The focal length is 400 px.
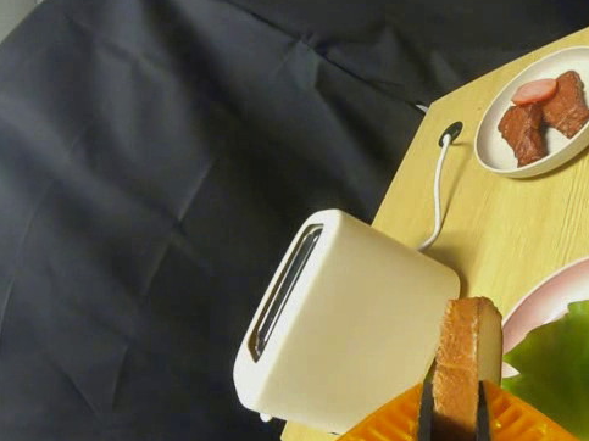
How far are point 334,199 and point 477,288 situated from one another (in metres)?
0.79

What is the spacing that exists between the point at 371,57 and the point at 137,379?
3.768ft

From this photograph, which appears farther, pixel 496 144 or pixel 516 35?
pixel 516 35

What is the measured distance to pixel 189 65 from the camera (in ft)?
3.50

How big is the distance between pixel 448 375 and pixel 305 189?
3.265ft

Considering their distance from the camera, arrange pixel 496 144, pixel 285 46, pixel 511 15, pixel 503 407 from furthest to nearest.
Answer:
1. pixel 285 46
2. pixel 511 15
3. pixel 496 144
4. pixel 503 407

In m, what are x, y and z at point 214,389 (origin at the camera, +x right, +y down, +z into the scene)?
(-0.248, 0.482, 0.956)

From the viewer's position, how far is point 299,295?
1.026 feet

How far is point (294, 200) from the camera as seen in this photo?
109.2cm

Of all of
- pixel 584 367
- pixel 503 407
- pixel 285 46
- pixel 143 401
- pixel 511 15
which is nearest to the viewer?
pixel 503 407

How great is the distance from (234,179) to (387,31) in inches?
23.13

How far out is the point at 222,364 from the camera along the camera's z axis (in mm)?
974

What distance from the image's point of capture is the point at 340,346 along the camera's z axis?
0.32 metres

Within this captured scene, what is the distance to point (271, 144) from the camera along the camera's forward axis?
1.09m

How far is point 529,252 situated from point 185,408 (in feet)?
3.17

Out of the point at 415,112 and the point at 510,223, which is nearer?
the point at 510,223

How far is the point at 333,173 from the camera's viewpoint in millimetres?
1129

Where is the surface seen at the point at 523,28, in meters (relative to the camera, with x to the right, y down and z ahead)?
(0.413, -0.455, 0.619)

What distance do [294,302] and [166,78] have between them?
0.99 metres

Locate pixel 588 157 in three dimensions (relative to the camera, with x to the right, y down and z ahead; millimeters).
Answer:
(265, -71, 293)

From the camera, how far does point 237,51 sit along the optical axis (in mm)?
1061

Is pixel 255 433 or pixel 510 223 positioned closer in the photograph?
pixel 510 223

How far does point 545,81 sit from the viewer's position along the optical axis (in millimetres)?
381
